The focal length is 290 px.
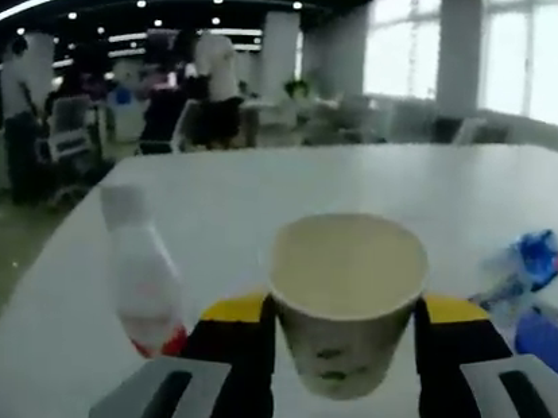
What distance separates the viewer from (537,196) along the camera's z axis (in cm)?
53.3

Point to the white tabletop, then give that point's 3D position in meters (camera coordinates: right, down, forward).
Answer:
[438,189], at (0.379, -0.041, 0.608)

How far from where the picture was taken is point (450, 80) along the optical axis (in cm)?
246.2

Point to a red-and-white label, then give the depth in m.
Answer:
(175, 341), 0.154 m

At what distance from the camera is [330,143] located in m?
2.80

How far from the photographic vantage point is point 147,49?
2.48 meters

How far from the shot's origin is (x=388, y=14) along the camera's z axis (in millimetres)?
3278

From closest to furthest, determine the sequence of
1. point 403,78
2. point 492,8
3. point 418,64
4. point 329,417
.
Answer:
point 329,417
point 492,8
point 418,64
point 403,78

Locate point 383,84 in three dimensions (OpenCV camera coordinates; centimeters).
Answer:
(149.6, -183.9, 372.8)

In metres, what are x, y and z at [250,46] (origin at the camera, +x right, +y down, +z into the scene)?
(-0.721, -3.196, 5.094)

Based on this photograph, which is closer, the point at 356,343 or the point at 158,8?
the point at 356,343

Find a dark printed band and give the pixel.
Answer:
(333, 353)

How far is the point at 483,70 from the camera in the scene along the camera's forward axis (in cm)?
202.4

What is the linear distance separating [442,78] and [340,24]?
308.1 centimetres

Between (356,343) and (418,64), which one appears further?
(418,64)

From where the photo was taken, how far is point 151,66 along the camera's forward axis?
2.62 meters

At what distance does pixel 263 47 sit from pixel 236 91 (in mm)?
3369

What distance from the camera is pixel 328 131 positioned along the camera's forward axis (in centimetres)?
290.6

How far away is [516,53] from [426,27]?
1392 mm

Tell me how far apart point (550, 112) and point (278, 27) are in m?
5.09
